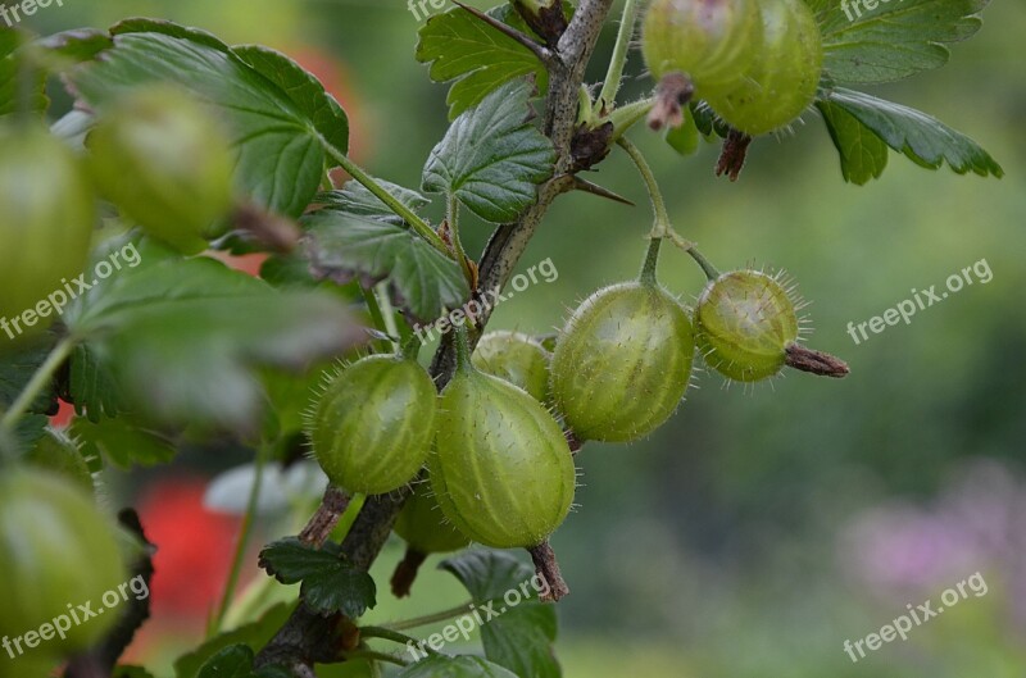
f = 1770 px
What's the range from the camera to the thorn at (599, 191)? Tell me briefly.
Somewhere near 0.193 m.

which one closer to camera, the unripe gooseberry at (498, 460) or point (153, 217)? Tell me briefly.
Looks like point (153, 217).

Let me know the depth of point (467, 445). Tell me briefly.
That's 0.182 m.

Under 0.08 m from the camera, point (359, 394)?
No.

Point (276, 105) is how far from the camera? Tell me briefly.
Depth: 0.182 m.

